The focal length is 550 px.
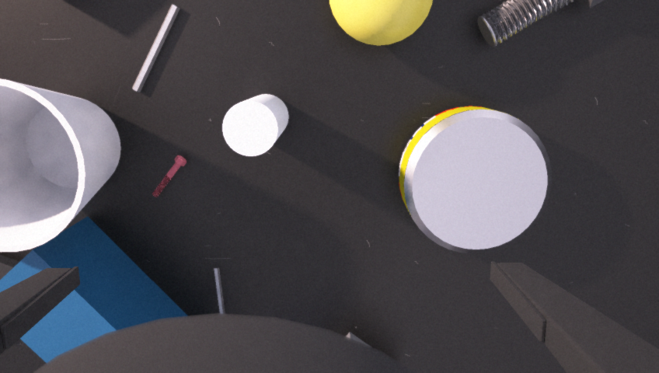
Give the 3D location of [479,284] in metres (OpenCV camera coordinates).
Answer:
(0.099, 0.065, 0.365)

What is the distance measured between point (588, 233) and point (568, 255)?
1.9 cm

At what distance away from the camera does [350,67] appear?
33.6 cm

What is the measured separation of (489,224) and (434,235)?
0.106 feet

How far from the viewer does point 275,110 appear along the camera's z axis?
0.285 meters

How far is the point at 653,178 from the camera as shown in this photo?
13.78 inches

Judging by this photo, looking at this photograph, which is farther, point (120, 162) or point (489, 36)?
point (120, 162)

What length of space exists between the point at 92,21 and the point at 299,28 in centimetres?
12.4

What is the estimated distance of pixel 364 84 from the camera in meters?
0.338

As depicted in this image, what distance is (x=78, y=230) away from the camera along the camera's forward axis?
33.7 centimetres

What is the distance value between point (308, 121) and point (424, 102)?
0.237 ft

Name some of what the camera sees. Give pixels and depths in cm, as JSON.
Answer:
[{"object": "cup", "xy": [49, 162], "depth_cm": 34.5}, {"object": "can", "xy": [475, 179], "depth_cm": 31.5}, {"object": "cylinder", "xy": [255, 124], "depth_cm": 27.2}, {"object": "block", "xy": [98, 294], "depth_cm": 30.8}, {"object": "bolt", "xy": [169, 175], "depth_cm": 34.5}]

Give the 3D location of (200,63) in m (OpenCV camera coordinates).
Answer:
(-0.078, -0.075, 0.336)

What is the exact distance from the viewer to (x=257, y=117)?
0.889ft

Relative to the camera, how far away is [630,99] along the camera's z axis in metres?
0.340

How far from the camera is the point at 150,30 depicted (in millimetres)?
332

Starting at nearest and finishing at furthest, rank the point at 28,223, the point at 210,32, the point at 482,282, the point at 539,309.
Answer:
1. the point at 539,309
2. the point at 28,223
3. the point at 210,32
4. the point at 482,282
